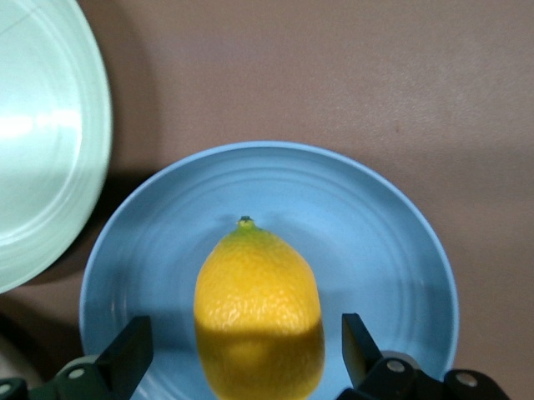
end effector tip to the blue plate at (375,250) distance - 3 inches
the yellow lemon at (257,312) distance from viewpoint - 5 inches
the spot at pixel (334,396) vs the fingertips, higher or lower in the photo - lower
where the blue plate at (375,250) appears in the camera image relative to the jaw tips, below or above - above
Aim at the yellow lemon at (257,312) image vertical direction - up
